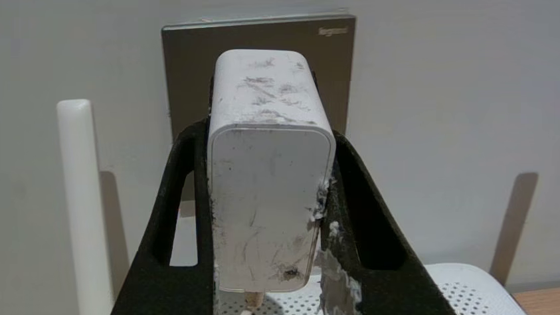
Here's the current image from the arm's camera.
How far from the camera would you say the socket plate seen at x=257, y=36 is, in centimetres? Around 18.4 centimetres
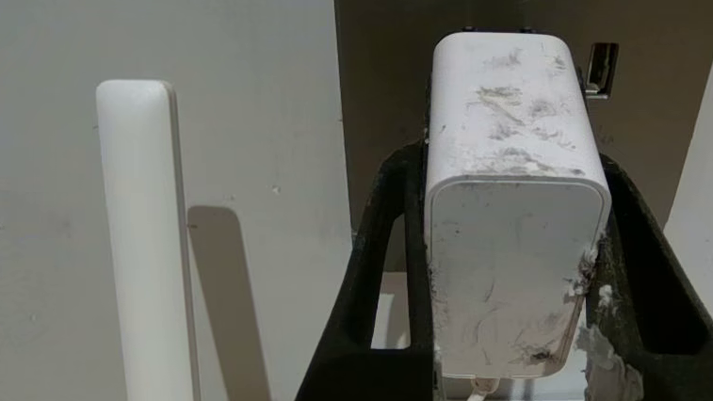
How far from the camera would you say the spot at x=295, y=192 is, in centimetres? Around 16.6 centimetres
